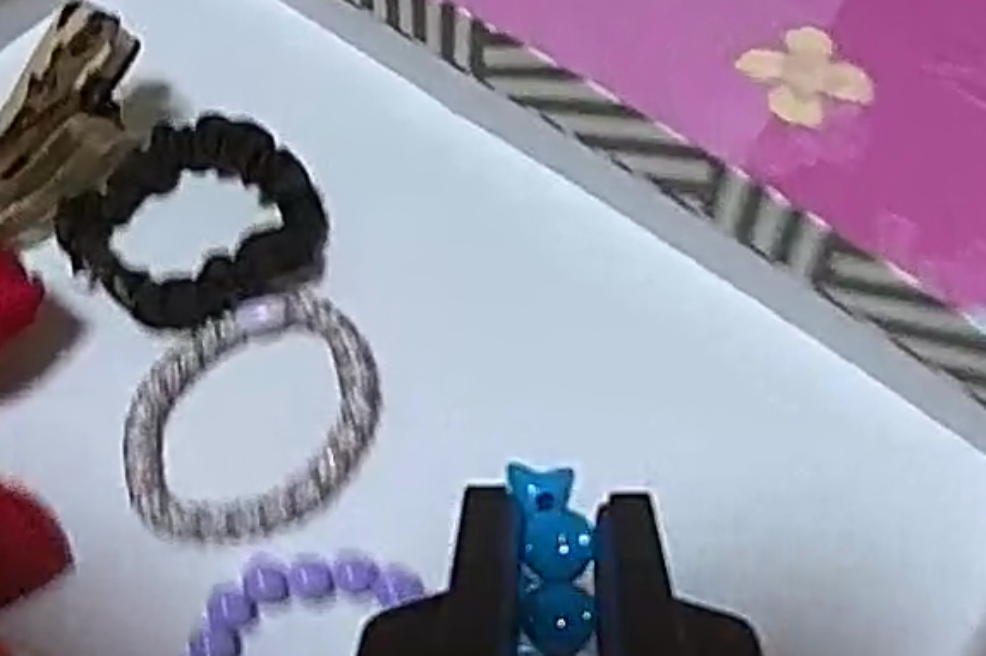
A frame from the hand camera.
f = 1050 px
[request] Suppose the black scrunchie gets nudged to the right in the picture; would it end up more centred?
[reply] yes
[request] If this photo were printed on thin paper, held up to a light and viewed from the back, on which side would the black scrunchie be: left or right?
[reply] right
